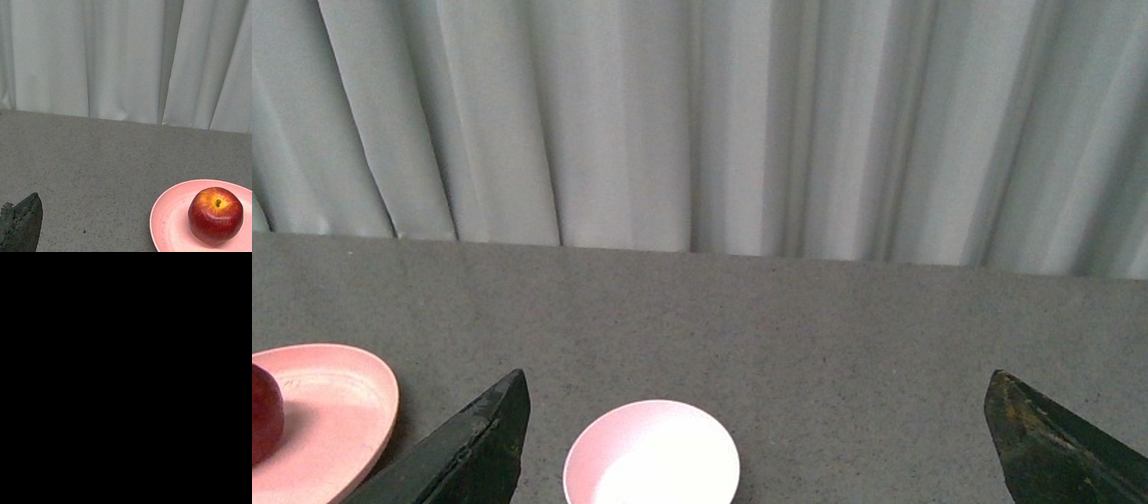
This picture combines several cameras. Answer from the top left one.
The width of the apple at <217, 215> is 7.4 cm.
